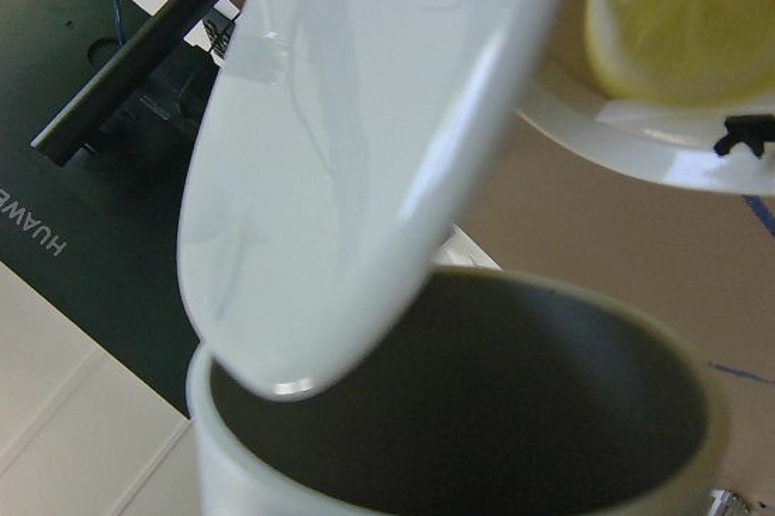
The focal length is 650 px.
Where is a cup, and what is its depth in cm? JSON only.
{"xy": [528, 418], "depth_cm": 14.4}
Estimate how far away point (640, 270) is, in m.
0.55
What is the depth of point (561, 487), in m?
0.14
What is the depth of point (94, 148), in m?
0.72
